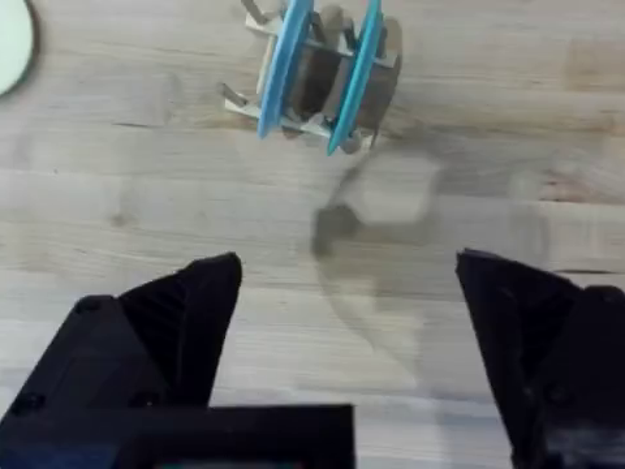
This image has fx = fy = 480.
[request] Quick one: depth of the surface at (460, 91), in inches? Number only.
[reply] 15
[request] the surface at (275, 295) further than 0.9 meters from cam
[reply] No
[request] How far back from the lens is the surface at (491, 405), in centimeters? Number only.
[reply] 41
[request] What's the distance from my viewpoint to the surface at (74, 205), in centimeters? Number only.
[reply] 44
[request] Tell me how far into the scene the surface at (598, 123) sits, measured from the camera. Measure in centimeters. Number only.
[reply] 38
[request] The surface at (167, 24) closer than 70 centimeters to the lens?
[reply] Yes
